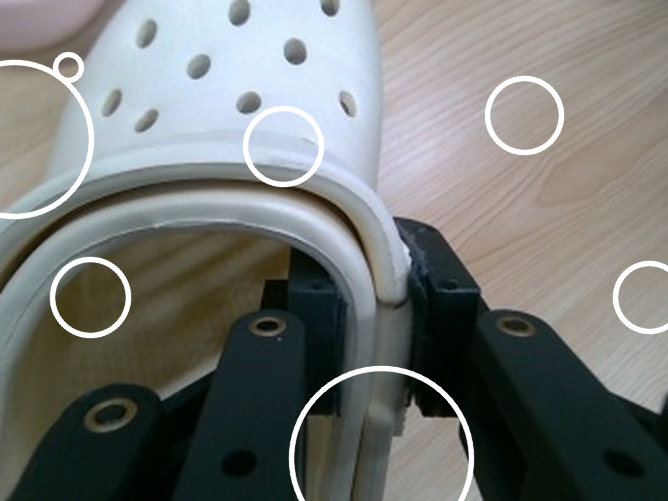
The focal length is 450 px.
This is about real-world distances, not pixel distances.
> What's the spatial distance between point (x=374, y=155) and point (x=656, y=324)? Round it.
0.18 m.
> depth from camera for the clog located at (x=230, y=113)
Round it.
0.09 m.
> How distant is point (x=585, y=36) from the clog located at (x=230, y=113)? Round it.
0.26 m.
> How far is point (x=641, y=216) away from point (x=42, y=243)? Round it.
0.26 m.
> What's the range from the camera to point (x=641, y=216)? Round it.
0.23 m.
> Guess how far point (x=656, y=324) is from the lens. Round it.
0.22 m.
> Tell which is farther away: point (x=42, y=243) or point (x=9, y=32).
Point (x=9, y=32).
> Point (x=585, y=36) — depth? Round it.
0.26 m.
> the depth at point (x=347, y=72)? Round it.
0.11 m.
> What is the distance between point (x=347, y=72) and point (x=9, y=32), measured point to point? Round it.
0.17 m.
